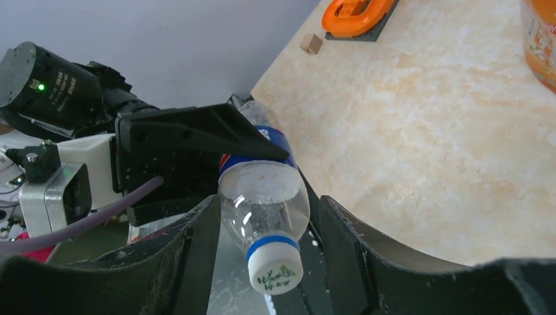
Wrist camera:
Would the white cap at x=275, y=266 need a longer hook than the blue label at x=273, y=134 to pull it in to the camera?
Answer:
no
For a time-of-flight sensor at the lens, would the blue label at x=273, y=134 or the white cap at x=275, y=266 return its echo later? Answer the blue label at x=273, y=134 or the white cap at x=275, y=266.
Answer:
the blue label
